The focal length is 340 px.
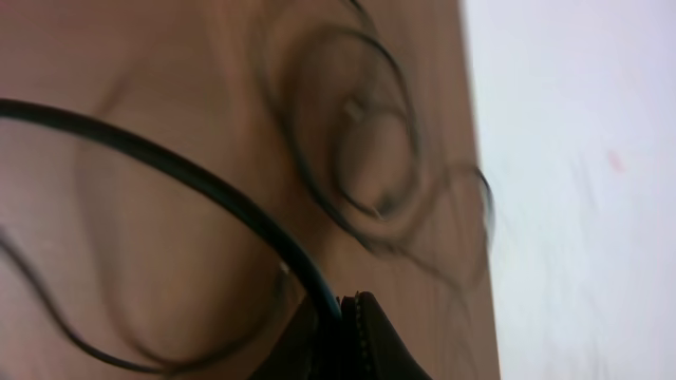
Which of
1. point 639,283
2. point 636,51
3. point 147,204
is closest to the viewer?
point 147,204

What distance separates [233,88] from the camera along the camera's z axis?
29.1 centimetres

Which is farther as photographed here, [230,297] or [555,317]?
[555,317]

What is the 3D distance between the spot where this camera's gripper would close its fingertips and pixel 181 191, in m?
0.22

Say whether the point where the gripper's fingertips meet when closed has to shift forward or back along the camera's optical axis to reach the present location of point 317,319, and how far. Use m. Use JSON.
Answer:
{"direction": "back", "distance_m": 0.018}

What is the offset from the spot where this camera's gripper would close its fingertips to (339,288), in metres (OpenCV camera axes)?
(0.000, 0.073, 0.278)

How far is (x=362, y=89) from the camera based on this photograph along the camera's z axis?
374 mm

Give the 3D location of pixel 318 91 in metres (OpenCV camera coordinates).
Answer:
(-0.021, -0.099, 0.341)

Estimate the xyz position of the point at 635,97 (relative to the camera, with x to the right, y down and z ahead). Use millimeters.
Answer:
(313, -99, 360)

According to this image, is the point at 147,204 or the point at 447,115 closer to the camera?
the point at 147,204

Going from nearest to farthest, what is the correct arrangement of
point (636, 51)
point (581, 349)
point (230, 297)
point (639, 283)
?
point (230, 297) → point (636, 51) → point (639, 283) → point (581, 349)

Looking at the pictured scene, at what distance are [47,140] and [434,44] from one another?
1.356 feet

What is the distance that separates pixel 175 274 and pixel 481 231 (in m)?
0.44

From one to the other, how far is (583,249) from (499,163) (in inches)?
6.11

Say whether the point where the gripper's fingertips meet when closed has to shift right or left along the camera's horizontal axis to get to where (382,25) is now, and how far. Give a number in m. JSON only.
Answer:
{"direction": "right", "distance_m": 0.049}

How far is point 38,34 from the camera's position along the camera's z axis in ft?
0.70

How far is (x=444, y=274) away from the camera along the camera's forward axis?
48.6cm

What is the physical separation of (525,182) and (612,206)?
10.2cm

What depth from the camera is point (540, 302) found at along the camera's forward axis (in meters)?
0.51

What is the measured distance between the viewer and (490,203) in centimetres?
52.6

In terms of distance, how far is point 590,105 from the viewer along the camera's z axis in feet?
1.28

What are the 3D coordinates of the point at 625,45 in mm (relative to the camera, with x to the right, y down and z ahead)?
(297, -151, 353)

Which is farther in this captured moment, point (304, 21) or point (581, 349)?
point (581, 349)

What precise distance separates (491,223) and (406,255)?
0.19 metres

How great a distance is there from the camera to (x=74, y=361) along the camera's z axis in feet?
0.78

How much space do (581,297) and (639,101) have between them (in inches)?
10.27

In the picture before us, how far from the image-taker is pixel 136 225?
25.4 centimetres
